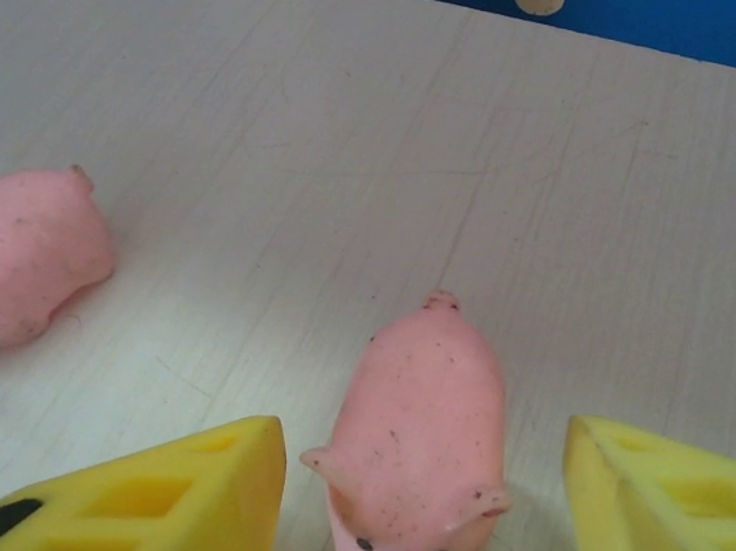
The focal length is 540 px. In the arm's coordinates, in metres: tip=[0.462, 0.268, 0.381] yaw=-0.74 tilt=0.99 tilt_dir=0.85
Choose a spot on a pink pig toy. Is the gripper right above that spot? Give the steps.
Pink pig toy: at (411, 461)
Spot straight below the gripper: (424, 442)
Gap right in the picture ≈ -0.002 m
Gap up in the picture ≈ -0.004 m
Picture right, in the arm's axes = (cos(yaw), sin(yaw)) = (cos(-0.74), sin(-0.74)) = (0.738, -0.674)
Picture up, in the arm's axes = (-sin(yaw), cos(yaw)) = (0.674, 0.738)
Move = gap right × picture right + gap up × picture up = -0.002 × (0.738, -0.674) + (-0.004) × (0.674, 0.738) = (-0.004, -0.002) m
Goal = tip + move = (0.462, 0.268) + (-0.004, -0.002) = (0.458, 0.266) m
Distance to move = √((-0.004)² + (-0.002)²) = 0.004 m
Lined up (within 0.02 m)? 0.004 < 0.02, so yes
